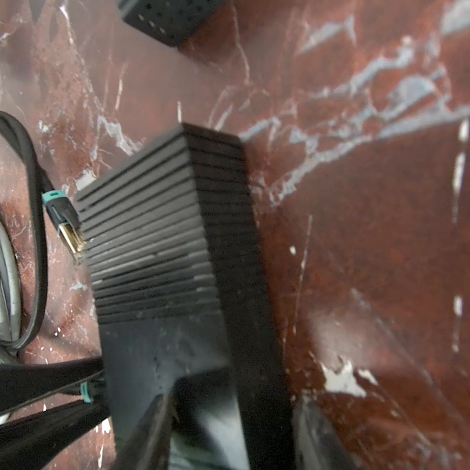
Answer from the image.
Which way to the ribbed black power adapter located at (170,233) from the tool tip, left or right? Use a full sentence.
From the hand's current position, the ribbed black power adapter located at (170,233) is to the left.
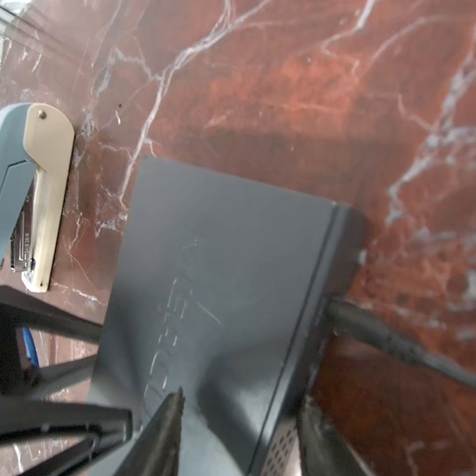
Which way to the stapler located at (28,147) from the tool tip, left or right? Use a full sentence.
From the hand's current position, the stapler located at (28,147) is to the left.
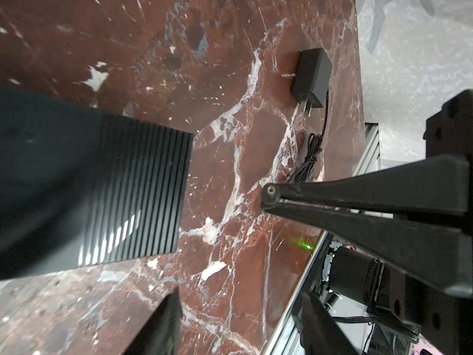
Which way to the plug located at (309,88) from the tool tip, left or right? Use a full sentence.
From the hand's current position, the plug located at (309,88) is to the right.
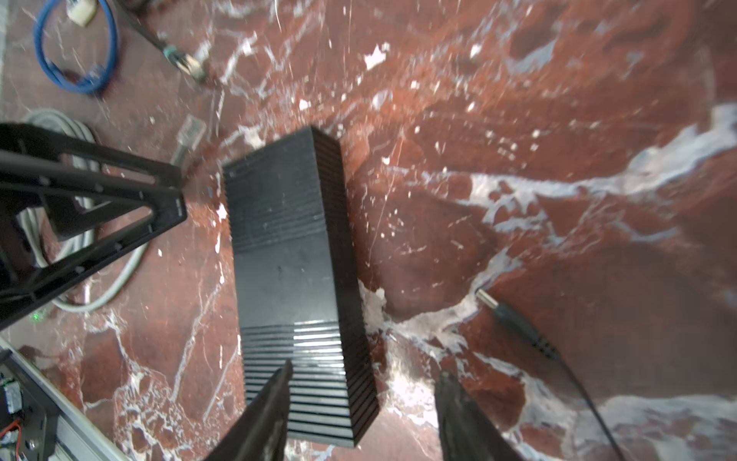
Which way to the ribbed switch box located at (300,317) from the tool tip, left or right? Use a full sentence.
From the hand's current position, the ribbed switch box located at (300,317) is to the left.
